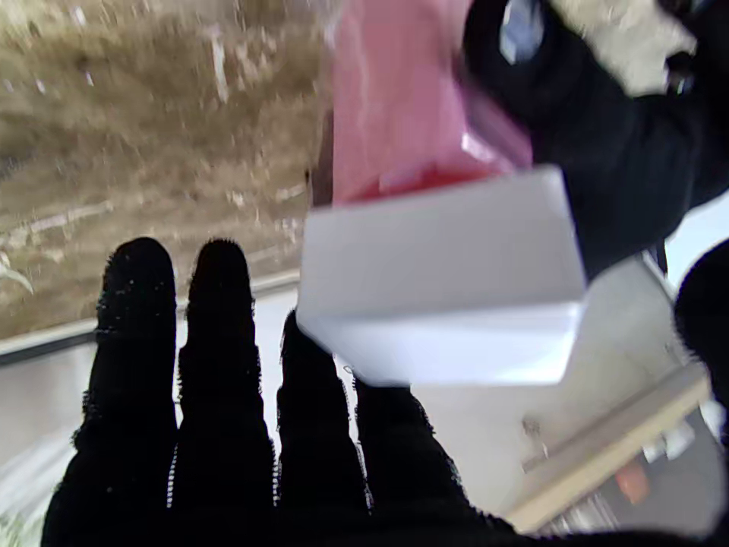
Relative to the camera, point (140, 170) sits at a depth of 281 mm.
As the crow flies, point (711, 433) to point (46, 370) is 1121 mm.
The range from the camera to point (307, 165) is 362 mm.
The segment joining point (487, 440) and point (72, 235) has a length of 623 mm.
From the lens, point (72, 235) is about 310 mm away.
